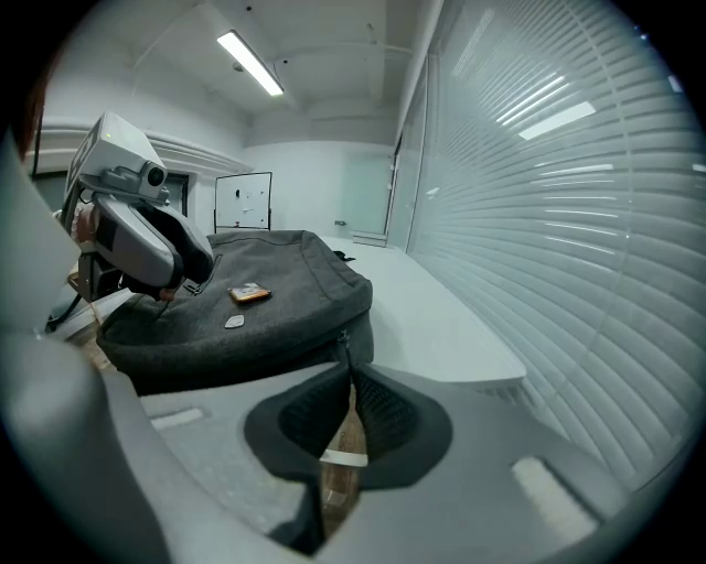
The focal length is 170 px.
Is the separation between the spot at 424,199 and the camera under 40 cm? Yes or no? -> No
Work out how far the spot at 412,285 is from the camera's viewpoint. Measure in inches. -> 16.1 in
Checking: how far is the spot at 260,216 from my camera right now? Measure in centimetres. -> 238.1 cm
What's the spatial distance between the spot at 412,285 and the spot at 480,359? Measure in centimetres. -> 25.8 cm
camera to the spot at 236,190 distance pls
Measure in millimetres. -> 2263 mm
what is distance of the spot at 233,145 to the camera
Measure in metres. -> 2.335 m
